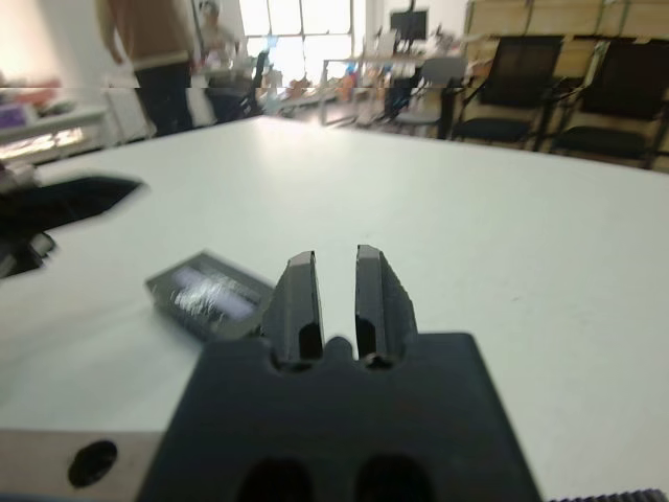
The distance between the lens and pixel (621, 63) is 1823 millimeters.
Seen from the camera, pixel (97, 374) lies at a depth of 194 millimeters.
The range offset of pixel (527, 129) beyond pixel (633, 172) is 1548 millimeters.
